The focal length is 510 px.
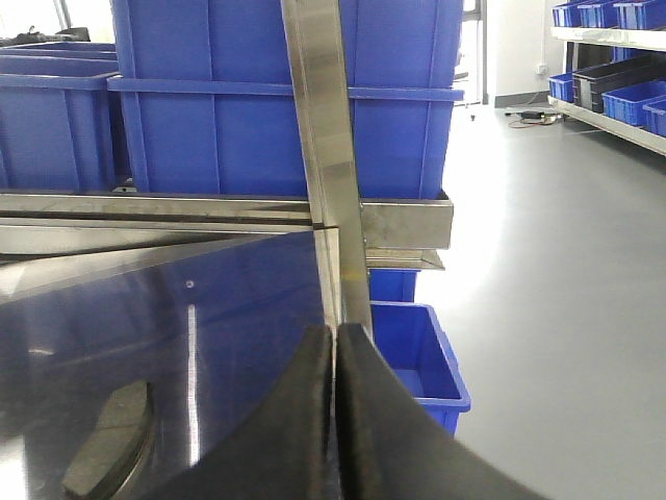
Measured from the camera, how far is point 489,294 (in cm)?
226.9

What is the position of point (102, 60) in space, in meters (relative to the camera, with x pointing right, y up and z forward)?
(-0.405, 0.301, 0.911)

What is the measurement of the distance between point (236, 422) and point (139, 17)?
548 mm

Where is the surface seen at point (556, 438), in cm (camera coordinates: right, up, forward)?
(63.8, -59.1, 148.7)

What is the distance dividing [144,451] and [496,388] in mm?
1576

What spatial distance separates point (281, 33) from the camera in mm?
681

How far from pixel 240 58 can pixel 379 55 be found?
18.8 cm

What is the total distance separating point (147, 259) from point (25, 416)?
0.288m

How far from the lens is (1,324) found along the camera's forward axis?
0.508m

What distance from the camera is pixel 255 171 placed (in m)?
0.748

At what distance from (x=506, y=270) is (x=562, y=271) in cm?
24.3

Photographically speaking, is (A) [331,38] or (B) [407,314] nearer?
(A) [331,38]

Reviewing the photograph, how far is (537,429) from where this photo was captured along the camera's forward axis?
59.98 inches

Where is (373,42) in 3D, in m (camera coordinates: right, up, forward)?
(0.054, 0.258, 0.702)

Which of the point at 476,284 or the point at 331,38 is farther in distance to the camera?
the point at 476,284

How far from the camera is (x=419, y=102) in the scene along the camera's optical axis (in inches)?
29.04

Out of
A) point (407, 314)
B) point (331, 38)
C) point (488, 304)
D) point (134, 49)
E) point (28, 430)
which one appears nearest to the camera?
point (28, 430)

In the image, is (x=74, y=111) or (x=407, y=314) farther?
(x=407, y=314)

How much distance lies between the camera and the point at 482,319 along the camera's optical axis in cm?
209.5

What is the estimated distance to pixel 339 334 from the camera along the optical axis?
0.392 ft

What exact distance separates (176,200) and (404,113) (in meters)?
0.344

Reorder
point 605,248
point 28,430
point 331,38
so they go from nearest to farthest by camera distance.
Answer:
point 28,430 → point 331,38 → point 605,248

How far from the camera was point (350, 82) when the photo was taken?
2.357ft
